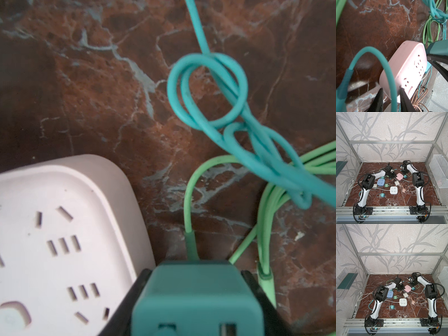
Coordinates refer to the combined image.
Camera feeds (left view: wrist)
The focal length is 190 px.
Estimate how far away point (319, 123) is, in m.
0.103
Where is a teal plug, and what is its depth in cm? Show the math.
Pixel: (194, 298)
Endpoints: (138, 299), (256, 299)
Size in pixels = 256 - 138 = 118 px
Physical size ≈ 3.8 cm
Distance from the camera = focal length × physical size / size in pixels = 190 × 3.8 / 118 = 6.1 cm
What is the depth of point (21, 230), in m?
0.089
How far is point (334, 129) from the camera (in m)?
0.103
